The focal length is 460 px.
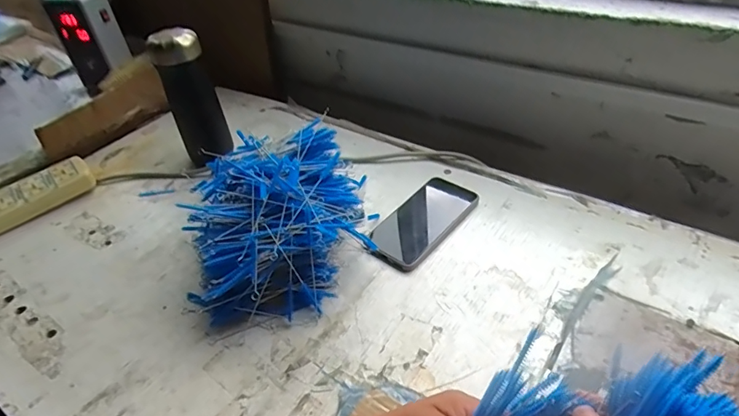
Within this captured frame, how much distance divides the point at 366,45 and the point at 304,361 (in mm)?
613

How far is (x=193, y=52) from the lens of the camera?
0.653 m

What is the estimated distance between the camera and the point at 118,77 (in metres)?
0.896

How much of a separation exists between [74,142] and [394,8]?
2.032 ft

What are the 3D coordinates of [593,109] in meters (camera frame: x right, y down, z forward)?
(0.323, -0.142, 0.669)

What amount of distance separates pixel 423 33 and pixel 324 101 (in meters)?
0.299

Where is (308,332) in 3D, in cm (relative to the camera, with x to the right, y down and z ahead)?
(-6.6, 13.4, 50.1)

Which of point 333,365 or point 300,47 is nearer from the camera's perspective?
point 333,365

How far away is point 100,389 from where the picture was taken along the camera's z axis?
1.547 ft

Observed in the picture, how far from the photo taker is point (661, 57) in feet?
1.903

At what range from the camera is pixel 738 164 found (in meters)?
0.604

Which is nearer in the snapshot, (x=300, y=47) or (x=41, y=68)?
(x=300, y=47)

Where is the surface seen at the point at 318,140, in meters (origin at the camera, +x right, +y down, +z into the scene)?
(-0.064, -0.085, 0.579)

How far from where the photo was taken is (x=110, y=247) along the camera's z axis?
2.110 feet

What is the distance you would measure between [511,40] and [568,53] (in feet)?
0.270

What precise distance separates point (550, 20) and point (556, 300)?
373 mm

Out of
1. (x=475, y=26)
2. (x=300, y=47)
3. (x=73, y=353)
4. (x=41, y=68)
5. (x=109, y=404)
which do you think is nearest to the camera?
(x=109, y=404)

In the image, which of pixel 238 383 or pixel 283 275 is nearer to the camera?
pixel 238 383

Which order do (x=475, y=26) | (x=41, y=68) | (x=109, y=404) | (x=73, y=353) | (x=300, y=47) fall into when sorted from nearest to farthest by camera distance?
(x=109, y=404)
(x=73, y=353)
(x=475, y=26)
(x=300, y=47)
(x=41, y=68)

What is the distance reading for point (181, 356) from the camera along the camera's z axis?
1.621 ft

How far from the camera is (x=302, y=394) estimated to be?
17.73 inches

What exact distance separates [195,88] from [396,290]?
0.419 meters

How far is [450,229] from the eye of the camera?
0.604 meters
